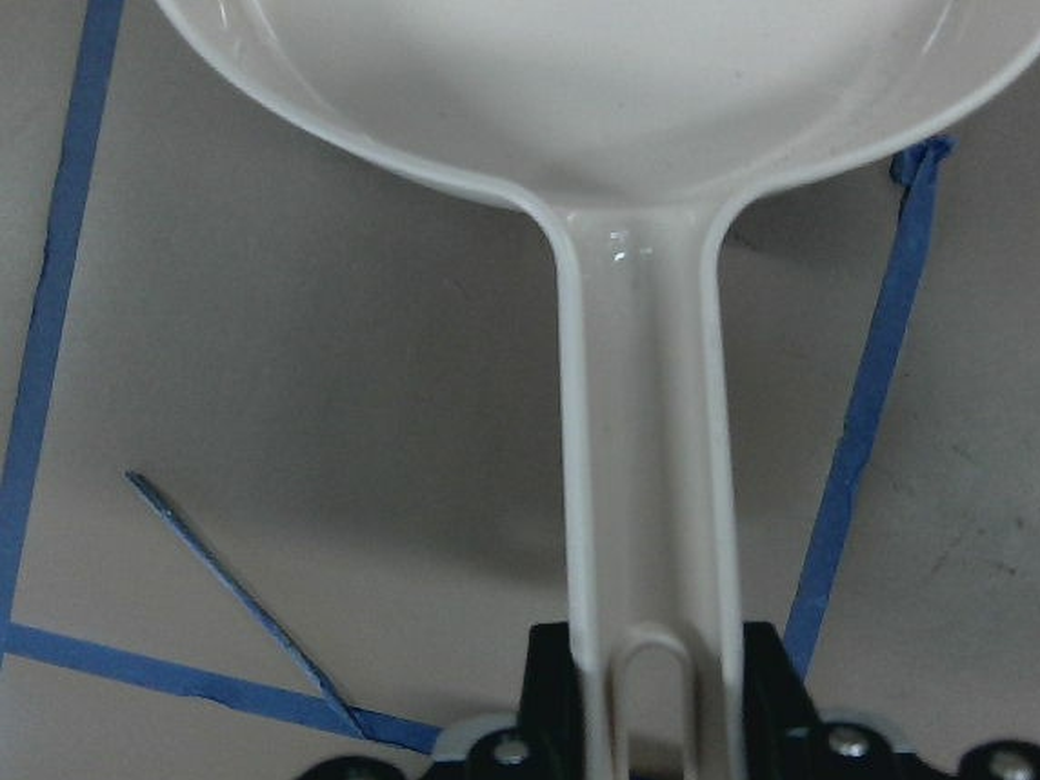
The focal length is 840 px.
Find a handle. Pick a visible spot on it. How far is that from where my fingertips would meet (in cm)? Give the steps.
Where the fingertips would meet: at (652, 682), depth ≈ 16.0 cm
Handle: at (644, 402), depth ≈ 15.7 cm
Forward = object depth - fingertip depth = 15.7 - 16.0 = -0.3 cm
Right of the fingertips ≈ -0.2 cm
Down from the fingertips ≈ -5.3 cm
Total distance = sqrt(forward^2 + right^2 + down^2) = sqrt((-0.3)^2 + (-0.2)^2 + (-5.3)^2) = 5.3 cm
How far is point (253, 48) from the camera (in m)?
0.196
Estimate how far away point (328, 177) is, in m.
0.242
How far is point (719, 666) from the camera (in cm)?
14.1
